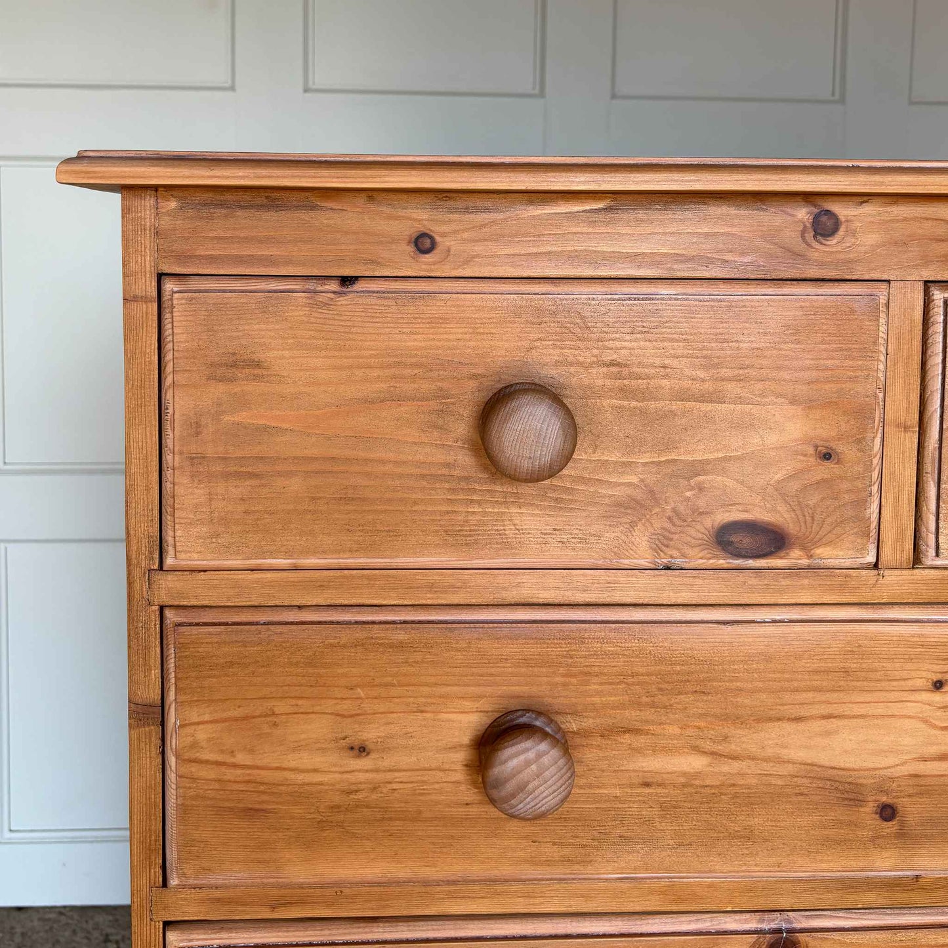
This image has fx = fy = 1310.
the small drawer at [521, 425] z-depth = 0.66 m
sensor-to-round wooden knob at [526, 765] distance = 0.67 m
width of the round wooden knob at [526, 765] = 0.05 m
the small drawer at [521, 425] estimated length = 0.38 m
